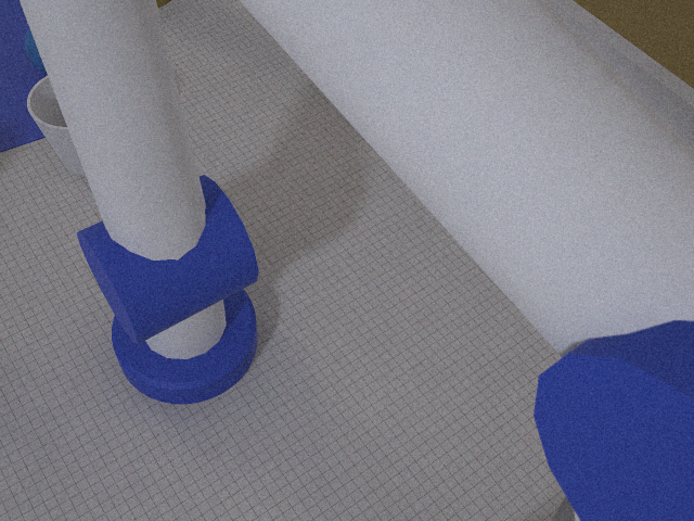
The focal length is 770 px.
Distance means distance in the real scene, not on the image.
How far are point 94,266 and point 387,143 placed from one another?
0.381m

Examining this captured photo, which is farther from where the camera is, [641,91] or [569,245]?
[641,91]

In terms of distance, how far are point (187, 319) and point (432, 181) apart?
0.394 meters

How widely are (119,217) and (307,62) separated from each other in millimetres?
293

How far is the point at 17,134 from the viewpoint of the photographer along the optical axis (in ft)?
2.695

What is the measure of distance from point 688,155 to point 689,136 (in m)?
0.553

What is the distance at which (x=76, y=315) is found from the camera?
69.6 cm

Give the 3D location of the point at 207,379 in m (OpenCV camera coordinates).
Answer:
(-0.113, 0.096, 0.628)

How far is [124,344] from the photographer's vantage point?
25.24 inches

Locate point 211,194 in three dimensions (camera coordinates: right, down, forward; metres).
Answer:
(-0.098, -0.048, 0.561)

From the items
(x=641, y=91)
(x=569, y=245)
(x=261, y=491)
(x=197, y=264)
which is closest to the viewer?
(x=569, y=245)

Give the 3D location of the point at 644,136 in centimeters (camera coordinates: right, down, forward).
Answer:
(8.3, -3.5, 21.6)

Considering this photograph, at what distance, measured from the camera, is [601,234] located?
21.0cm

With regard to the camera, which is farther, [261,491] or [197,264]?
[261,491]

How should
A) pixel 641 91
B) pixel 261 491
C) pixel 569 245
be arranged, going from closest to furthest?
pixel 569 245 < pixel 261 491 < pixel 641 91

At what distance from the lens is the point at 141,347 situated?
0.640m

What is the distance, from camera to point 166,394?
0.633 metres

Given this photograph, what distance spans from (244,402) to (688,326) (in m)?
0.495

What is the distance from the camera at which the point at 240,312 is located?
2.183 ft

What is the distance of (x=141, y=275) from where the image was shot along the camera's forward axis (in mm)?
528

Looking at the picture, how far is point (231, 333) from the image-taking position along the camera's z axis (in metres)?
0.652

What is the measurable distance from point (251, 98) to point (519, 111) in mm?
691

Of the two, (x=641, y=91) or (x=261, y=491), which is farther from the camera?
(x=641, y=91)
